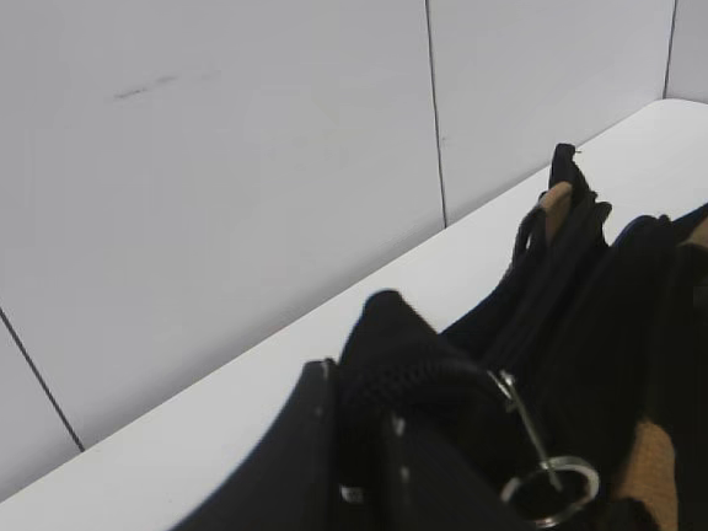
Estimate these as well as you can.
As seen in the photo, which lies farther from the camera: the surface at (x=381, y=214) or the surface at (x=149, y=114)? surface at (x=381, y=214)
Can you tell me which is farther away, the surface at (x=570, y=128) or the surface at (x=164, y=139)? surface at (x=570, y=128)
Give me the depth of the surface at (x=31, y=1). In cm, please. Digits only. 33.6
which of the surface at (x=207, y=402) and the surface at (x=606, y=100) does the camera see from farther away surface at (x=606, y=100)
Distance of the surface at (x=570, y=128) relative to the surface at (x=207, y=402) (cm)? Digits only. 52.8
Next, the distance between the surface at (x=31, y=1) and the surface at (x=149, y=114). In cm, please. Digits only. 9.3
